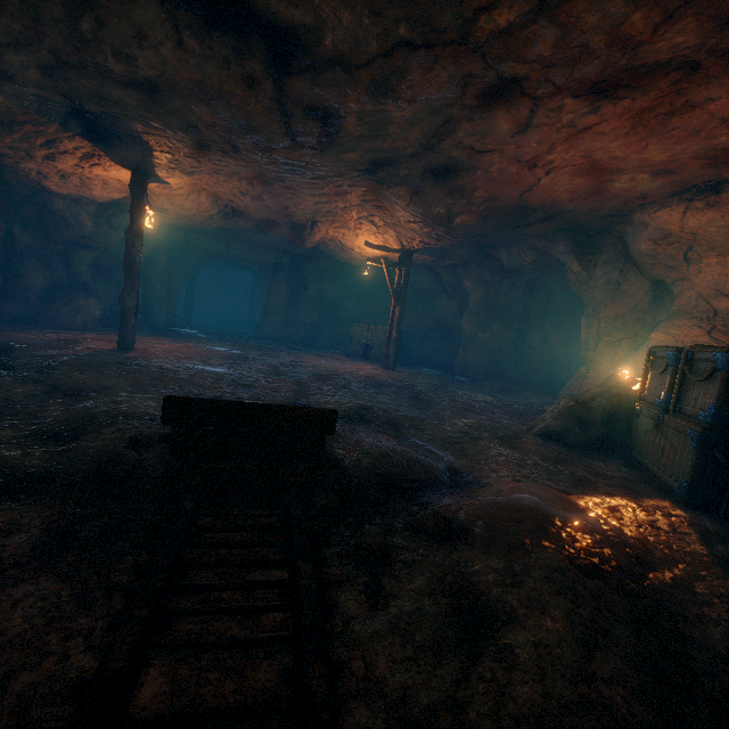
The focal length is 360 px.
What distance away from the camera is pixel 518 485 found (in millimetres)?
3703

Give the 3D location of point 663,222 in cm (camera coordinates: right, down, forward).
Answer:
(650, -309, 793)

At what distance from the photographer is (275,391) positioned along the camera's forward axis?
733 cm

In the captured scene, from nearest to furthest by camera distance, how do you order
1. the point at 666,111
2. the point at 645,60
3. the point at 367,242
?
the point at 645,60 < the point at 666,111 < the point at 367,242

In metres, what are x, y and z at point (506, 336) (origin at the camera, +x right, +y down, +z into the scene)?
(6.36, -1.25, 16.34)

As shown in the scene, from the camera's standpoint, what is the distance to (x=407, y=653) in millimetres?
1656

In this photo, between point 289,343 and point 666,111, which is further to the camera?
point 289,343

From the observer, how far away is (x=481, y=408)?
8.71m

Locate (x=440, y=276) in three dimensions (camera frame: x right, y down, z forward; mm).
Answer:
(3786, -4412, 18219)

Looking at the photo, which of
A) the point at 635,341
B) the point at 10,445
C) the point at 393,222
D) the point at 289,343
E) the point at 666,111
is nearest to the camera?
the point at 10,445

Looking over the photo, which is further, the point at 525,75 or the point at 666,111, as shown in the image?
the point at 666,111

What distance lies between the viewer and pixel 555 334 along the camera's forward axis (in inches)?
693

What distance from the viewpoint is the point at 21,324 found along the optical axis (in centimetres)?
1209

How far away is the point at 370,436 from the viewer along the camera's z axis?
4.54 m

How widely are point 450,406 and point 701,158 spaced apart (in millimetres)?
6324

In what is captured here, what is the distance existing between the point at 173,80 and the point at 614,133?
658 cm

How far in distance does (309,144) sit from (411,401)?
5.70 m

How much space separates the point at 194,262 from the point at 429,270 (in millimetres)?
14421

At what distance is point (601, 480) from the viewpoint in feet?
15.0

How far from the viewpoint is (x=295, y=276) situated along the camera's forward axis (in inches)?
850

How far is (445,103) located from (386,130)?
4.22ft

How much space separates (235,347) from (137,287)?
4586 millimetres
